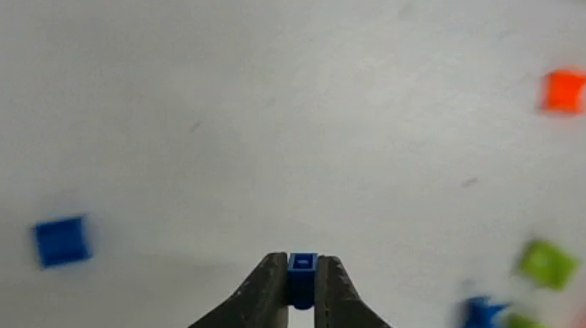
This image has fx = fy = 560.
> how far the small blue brick @ [61, 241] from the green brick @ [545, 263]
Tell me briefly.
The distance separating the small blue brick @ [61, 241] and the green brick @ [545, 263] is roughly 0.188 m.
> Would you mind estimating how wide the small blue brick @ [61, 241] is? Tell me briefly.
Edge to edge, the small blue brick @ [61, 241] spans 0.015 m.
> Before I do anything, I need to know how wide the green brick @ [545, 263] is. Tell me briefly.
The real width of the green brick @ [545, 263] is roughly 0.022 m.
